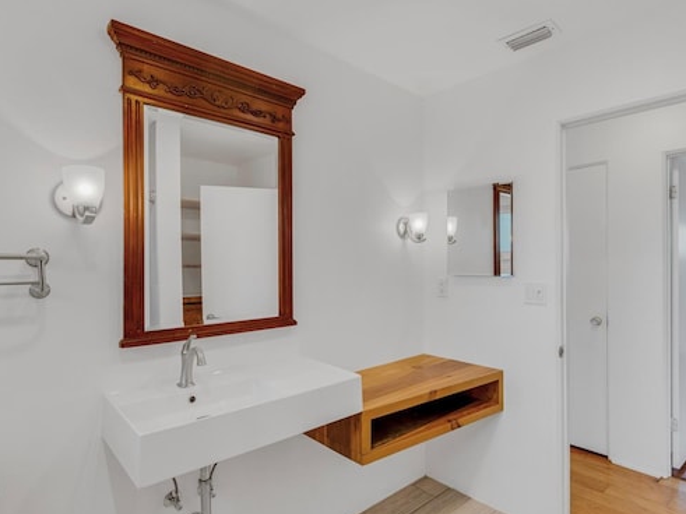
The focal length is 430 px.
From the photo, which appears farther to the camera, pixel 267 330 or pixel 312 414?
pixel 267 330

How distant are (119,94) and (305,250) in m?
0.99

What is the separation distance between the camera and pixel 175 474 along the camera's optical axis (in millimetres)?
1265

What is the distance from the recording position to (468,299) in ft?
8.11

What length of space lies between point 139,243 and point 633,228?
2858 millimetres

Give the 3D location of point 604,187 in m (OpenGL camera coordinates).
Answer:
(1.79, 0.47, -2.86)

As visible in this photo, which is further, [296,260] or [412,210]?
[412,210]

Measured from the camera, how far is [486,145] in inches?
94.6

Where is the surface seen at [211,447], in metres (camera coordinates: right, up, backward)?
(-0.40, -0.59, -1.34)

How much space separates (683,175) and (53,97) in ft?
11.1

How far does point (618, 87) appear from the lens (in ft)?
6.22

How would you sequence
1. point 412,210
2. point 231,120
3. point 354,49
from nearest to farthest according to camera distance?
point 231,120 → point 354,49 → point 412,210

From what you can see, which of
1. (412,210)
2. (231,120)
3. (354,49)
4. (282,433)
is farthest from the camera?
(412,210)

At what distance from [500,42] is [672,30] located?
70 centimetres

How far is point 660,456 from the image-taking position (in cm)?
255

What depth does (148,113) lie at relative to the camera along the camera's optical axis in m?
1.64

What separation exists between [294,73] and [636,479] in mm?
3077

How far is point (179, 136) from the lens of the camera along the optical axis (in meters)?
1.71

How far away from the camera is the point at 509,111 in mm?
2293

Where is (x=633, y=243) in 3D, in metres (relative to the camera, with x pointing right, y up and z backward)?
(1.89, 0.09, -2.71)

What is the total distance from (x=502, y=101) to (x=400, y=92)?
607 millimetres

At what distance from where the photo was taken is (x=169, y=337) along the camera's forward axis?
1670 millimetres
